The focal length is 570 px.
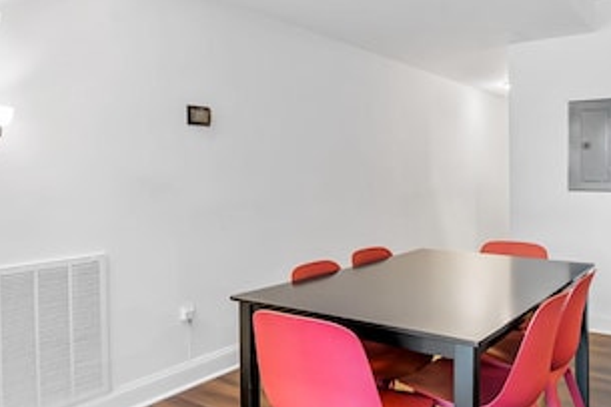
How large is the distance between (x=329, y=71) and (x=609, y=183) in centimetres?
232

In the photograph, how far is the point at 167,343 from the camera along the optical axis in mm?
3238

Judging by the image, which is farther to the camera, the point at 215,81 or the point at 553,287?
the point at 215,81

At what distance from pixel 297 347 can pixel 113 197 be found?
1.76 meters

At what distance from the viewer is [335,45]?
15.2 ft

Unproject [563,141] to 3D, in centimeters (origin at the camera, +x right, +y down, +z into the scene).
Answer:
(204, -48, 448)

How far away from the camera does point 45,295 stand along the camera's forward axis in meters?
2.65

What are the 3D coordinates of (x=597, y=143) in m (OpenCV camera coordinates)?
(2.23, -0.45, 4.33)

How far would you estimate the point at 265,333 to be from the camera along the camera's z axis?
65.3 inches

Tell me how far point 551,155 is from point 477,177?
95.6 inches

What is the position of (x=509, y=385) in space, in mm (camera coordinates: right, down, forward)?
(603, 539, 1655)

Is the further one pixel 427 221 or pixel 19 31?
pixel 427 221

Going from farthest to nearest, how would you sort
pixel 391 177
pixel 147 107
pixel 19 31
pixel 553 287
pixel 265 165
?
pixel 391 177 → pixel 265 165 → pixel 147 107 → pixel 19 31 → pixel 553 287

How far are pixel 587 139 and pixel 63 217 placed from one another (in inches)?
148

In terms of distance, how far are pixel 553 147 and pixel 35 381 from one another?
13.0 ft

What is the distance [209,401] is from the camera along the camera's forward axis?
3.12 metres

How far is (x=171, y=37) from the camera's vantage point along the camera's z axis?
3277mm

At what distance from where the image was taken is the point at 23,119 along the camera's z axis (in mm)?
2595

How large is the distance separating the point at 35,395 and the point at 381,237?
3295 mm

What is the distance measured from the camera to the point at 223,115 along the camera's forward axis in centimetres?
361

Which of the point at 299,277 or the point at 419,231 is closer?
the point at 299,277

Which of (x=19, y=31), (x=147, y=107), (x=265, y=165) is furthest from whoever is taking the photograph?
(x=265, y=165)

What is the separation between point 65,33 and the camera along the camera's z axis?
276 cm
